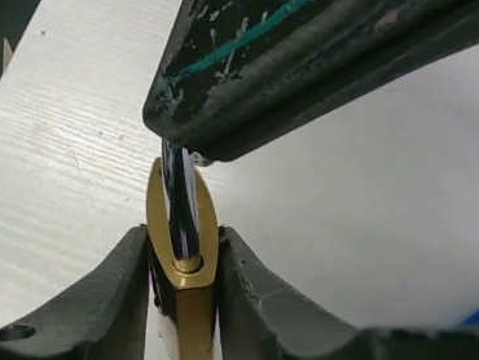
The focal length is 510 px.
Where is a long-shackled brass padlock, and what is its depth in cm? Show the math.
Location: (181, 280)
Edges: (151, 265), (217, 261)
Apparent span = √((217 − 151)² + (265 − 261)²) = 66 px
Actual span ≈ 1.7 cm
Depth = focal length × actual span / apparent span = 510 × 1.7 / 66 = 13.1 cm
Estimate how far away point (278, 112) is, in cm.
8.2
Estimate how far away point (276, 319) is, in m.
0.082
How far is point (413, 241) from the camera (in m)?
0.241
